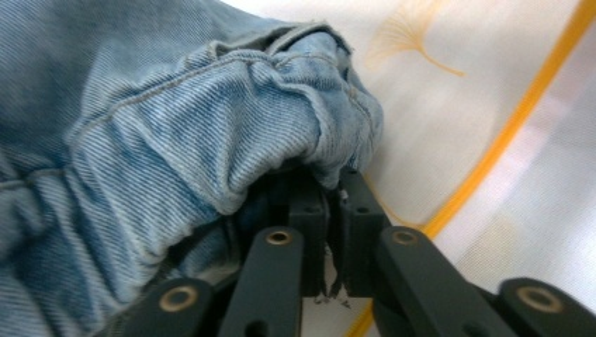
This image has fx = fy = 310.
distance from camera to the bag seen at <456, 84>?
Around 6.3 in
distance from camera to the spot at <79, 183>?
Around 3.0 in
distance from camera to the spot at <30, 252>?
Around 2.9 in
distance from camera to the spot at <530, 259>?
Around 3.8 in
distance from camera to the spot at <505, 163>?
Around 5.0 in
